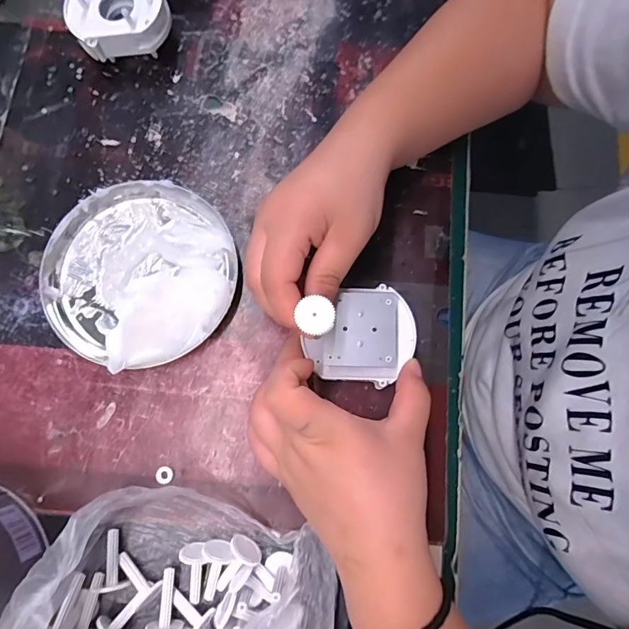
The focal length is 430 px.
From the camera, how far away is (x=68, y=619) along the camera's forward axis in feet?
0.799

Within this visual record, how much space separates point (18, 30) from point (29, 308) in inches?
9.01

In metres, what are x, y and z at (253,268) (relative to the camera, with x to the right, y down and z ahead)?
(-0.033, -0.025, 0.230)

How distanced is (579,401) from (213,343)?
0.231 meters

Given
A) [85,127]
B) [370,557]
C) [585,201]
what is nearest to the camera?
[370,557]

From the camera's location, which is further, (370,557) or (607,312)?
(607,312)

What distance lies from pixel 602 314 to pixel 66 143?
38.2 cm

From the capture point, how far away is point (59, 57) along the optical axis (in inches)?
13.10

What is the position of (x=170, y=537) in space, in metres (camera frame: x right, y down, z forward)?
(-0.089, 0.138, 0.264)

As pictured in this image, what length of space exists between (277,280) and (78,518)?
159 mm

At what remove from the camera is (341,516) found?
211 millimetres

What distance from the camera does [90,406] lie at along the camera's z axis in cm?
28.0

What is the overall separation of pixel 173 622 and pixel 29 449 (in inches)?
5.49

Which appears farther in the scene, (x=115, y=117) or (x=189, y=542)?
(x=115, y=117)

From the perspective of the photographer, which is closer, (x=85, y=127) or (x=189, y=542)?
(x=189, y=542)

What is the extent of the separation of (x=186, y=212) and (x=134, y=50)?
0.418 feet

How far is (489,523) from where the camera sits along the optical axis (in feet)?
1.366

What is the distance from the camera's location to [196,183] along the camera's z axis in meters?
0.314

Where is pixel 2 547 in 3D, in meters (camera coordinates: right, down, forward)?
(-0.180, 0.134, 0.245)

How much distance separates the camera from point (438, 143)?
0.285 meters

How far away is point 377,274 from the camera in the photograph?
30.4 centimetres

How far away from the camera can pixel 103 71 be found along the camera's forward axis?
33.1cm

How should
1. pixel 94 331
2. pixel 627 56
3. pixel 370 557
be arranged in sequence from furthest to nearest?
pixel 94 331, pixel 627 56, pixel 370 557
